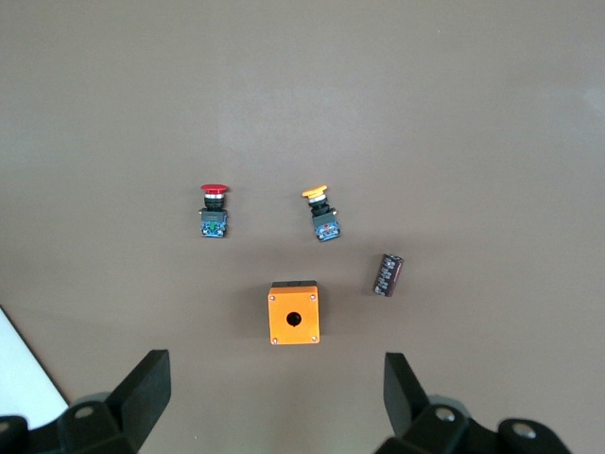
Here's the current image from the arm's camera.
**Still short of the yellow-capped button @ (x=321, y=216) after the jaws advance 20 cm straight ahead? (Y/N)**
Y.

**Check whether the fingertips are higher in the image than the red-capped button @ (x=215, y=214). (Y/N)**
N.

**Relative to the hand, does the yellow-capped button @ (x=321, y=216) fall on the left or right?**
right

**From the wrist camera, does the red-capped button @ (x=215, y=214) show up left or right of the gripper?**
left

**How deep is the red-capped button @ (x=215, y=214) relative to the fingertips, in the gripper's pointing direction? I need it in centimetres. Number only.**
39.0

